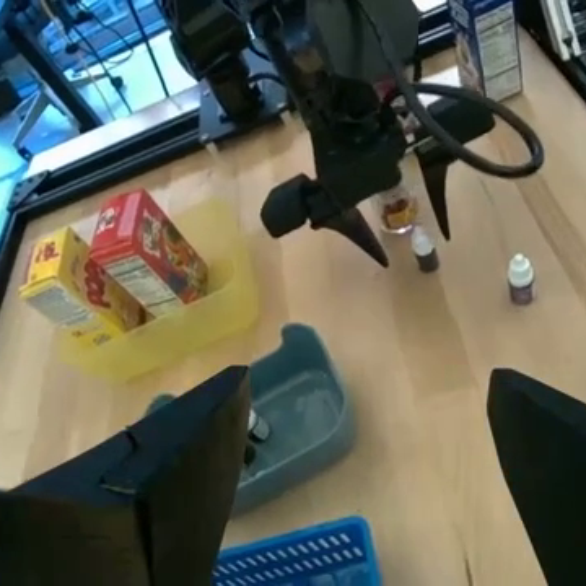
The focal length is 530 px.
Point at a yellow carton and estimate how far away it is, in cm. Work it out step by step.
Location: (70, 290)
Edges: (32, 247), (113, 338)
Apparent size = sqrt((113 - 32)^2 + (338 - 247)^2) = 122 px
Real size ≈ 10.7 cm
Distance from the camera = focal length * real size / apparent size = 530 * 10.7 / 122 = 46.5 cm
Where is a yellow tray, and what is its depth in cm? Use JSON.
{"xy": [210, 318], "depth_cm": 46.9}
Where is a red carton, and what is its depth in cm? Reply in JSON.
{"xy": [142, 251], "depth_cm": 44.7}
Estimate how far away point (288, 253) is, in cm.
53.8
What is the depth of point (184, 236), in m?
0.54
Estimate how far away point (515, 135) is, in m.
0.52
